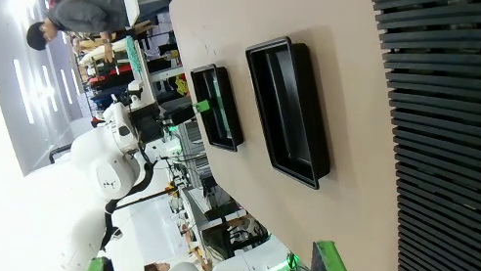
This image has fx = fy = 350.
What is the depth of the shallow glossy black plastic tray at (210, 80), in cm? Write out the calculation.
Real size ≈ 20.1 cm
Edge pixels: (207, 65), (228, 150)
Apparent size = √((228 - 207)² + (150 - 65)²) = 88 px
Depth = focal length · real size / apparent size = 350 · 20.1 / 88 = 79.9 cm
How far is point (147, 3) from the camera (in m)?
1.813
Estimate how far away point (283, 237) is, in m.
0.711
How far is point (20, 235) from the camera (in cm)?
368.9
